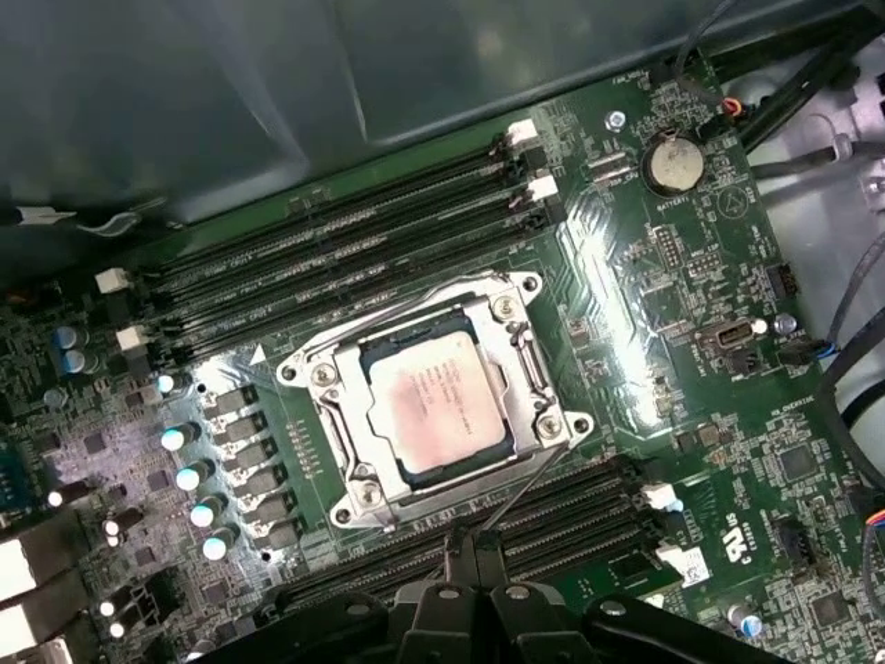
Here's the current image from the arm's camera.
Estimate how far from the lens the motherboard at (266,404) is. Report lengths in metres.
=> roughly 0.200 m
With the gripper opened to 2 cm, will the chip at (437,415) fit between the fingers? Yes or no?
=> no
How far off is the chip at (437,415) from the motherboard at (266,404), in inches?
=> roughly 2.5 in
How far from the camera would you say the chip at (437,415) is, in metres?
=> roughly 0.195 m
